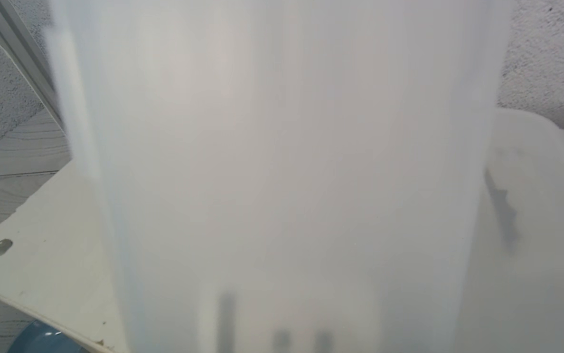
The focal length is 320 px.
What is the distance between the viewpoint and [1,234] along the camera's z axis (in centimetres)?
20.5

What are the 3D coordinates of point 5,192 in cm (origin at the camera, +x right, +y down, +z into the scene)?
(-41.4, 2.1, 49.2)

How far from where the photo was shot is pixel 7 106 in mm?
502

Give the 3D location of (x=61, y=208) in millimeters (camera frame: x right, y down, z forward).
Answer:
(-145, 19, 215)

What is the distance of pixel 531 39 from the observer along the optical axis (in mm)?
276

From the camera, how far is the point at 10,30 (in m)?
0.45

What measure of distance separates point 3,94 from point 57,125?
0.08 meters

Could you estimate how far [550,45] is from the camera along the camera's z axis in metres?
0.27

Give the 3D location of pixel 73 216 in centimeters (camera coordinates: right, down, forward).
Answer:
(-13.4, 2.4, 21.0)

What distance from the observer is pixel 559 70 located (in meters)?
0.28

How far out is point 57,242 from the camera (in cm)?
19.6

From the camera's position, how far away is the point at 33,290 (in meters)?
0.18

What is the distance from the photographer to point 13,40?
0.45 metres
